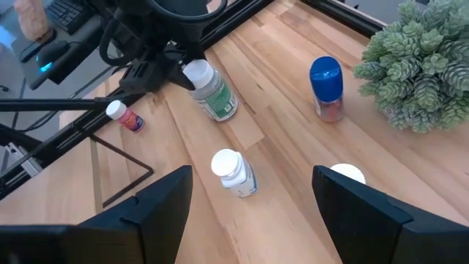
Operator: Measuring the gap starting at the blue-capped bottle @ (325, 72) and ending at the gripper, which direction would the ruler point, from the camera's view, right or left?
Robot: left
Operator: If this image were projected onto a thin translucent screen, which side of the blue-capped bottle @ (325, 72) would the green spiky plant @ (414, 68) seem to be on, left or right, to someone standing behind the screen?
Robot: left
